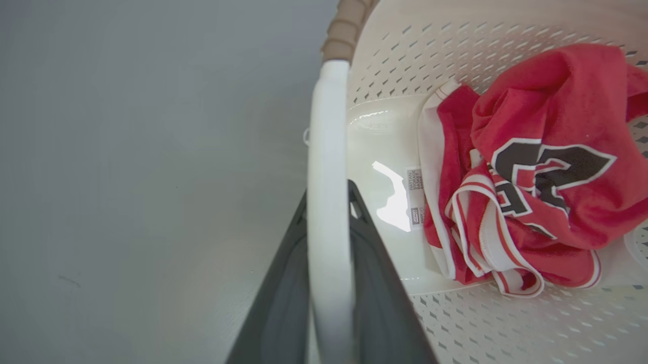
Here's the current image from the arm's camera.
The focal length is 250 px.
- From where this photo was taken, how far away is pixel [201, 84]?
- Pixel [201, 84] sits about 9.1 inches away.
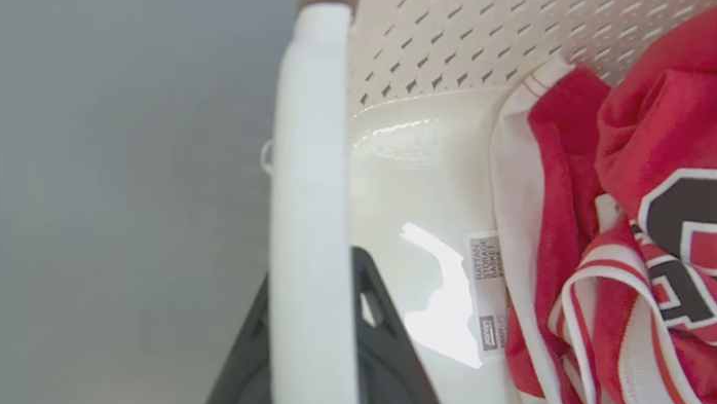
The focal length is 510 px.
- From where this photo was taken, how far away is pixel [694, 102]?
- Pixel [694, 102] sits about 6.7 inches away.
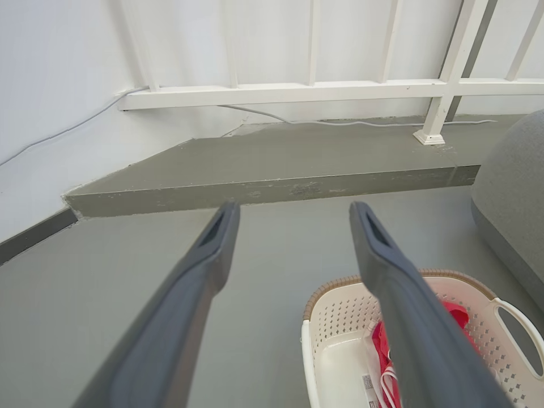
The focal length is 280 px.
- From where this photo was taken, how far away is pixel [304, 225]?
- Pixel [304, 225] sits about 27.2 inches away.
